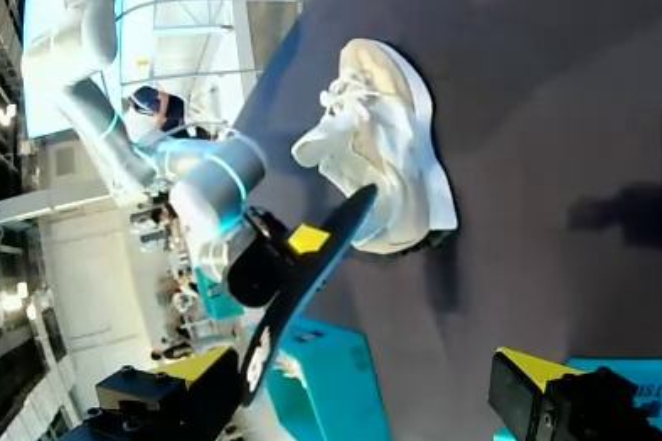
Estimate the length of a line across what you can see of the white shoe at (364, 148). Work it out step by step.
True span ≈ 15.8 cm
Edge pixels: (299, 163), (431, 134)
Span in the image = √((431 − 299)² + (163 − 134)²) = 135 px
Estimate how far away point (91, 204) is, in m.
5.604
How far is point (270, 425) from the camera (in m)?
4.887
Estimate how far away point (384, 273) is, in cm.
56.2
